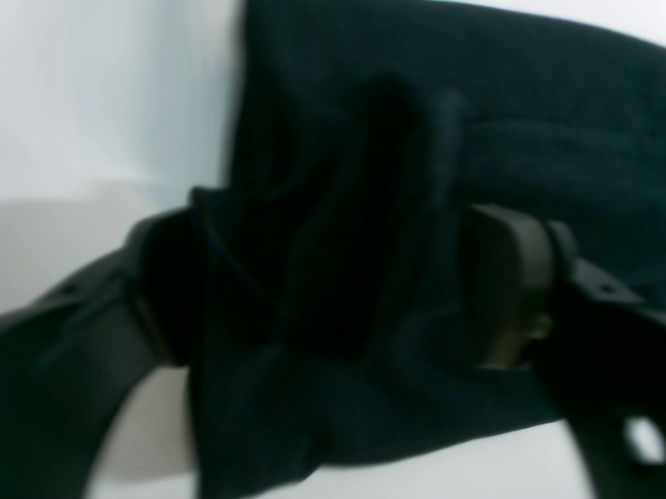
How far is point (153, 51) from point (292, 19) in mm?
41

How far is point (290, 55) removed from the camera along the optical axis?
108 mm

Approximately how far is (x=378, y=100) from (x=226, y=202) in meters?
0.05

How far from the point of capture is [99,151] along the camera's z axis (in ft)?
0.36

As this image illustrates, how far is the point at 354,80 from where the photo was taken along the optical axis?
0.355 ft

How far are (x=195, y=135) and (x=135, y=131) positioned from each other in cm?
1.6

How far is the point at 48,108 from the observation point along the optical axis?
0.11 metres

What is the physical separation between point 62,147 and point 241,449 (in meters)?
0.10

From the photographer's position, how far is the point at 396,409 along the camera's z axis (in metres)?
0.12

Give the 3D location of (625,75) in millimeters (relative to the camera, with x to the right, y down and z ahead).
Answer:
(118, -70, 146)

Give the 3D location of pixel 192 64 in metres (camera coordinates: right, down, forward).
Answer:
(-0.041, -0.054, 0.113)

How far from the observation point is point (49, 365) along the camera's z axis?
0.06m

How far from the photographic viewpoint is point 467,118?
123 millimetres

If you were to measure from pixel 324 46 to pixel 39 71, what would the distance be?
78 millimetres

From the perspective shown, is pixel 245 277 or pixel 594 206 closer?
pixel 245 277

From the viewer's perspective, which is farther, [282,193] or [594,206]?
[594,206]

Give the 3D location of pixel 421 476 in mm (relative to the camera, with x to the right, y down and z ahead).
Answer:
(36, 93, 151)

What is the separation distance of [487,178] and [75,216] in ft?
0.42

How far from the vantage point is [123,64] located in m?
0.11

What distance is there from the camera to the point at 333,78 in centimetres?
10.6
